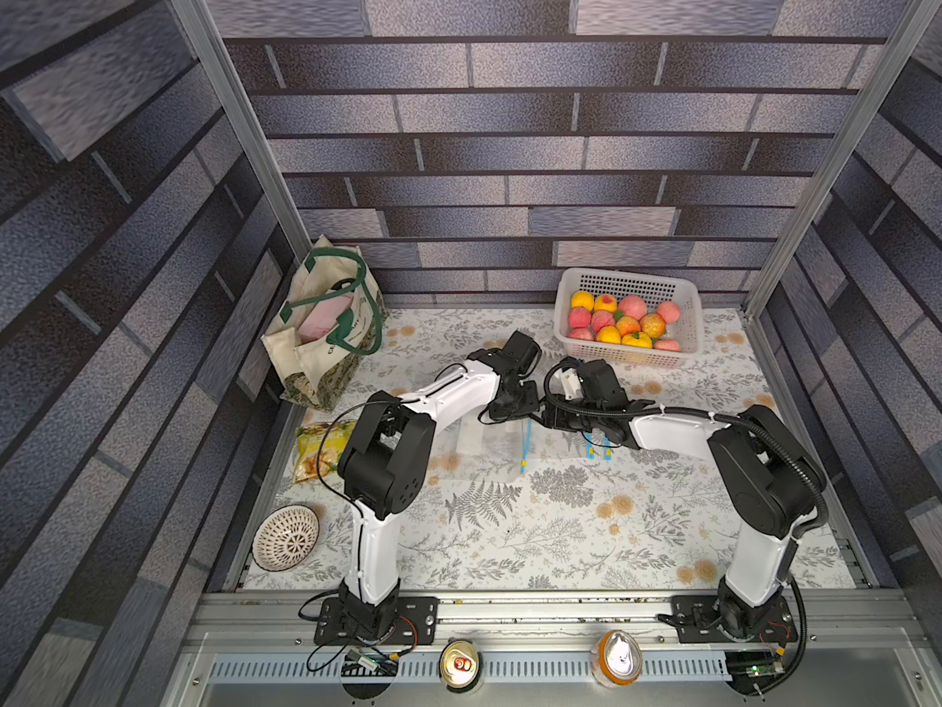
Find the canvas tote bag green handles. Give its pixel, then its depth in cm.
(332, 322), 92.2 cm
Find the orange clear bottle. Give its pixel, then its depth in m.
(617, 656), 0.625 m
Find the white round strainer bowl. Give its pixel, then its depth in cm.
(286, 536), 83.1 cm
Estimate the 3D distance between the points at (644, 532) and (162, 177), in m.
1.016
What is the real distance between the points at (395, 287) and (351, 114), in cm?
45.7
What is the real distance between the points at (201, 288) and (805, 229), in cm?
127.5
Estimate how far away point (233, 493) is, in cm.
85.7
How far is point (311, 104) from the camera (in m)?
0.858
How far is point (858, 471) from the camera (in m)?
0.879
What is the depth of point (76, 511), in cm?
55.1
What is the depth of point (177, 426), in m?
0.713
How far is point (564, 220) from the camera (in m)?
1.075
